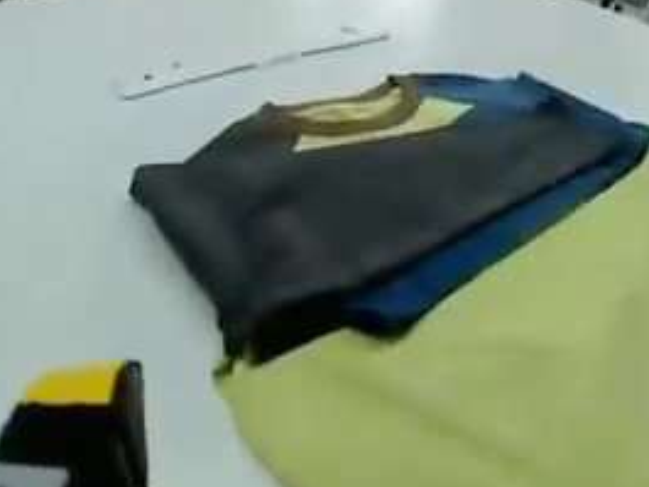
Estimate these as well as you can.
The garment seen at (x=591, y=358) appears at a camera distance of 20.3 cm.
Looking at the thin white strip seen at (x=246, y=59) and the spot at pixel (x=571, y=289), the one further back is the thin white strip seen at (x=246, y=59).
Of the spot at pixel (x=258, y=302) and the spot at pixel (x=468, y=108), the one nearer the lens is the spot at pixel (x=258, y=302).
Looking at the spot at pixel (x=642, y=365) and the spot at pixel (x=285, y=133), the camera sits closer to the spot at pixel (x=642, y=365).
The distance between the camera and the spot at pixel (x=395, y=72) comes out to 45.5 cm.
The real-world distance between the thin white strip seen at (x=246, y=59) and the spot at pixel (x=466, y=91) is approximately 21.4 cm.
